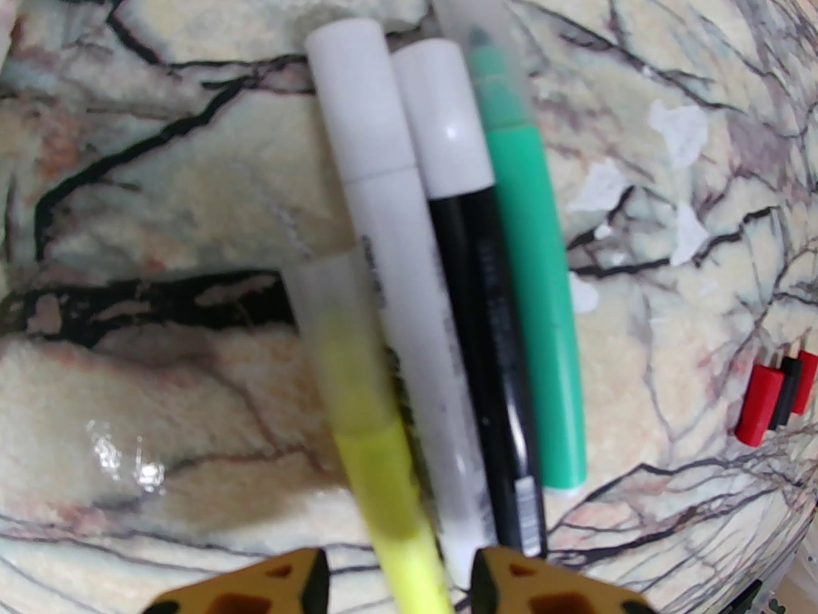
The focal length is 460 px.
Measuring how far the white pen @ 348,54 is from the green pen @ 477,24, with the tape's end hooked on the green pen @ 477,24, which way does the tape run across the photo: left or right?
Answer:
left
Counting sideways only, which of the white pen @ 348,54 or the green pen @ 477,24 sits farther from the left side of the frame?
Answer:
the green pen
If the photo is rotated 90 degrees clockwise, which ends up farther left: the white pen @ 348,54 or the yellow pen @ 329,289?
Answer:
the yellow pen
Which of the yellow pen @ 329,289 or the white pen @ 348,54 survives longer if the picture is cropped upward from its bottom?
Answer:
the white pen
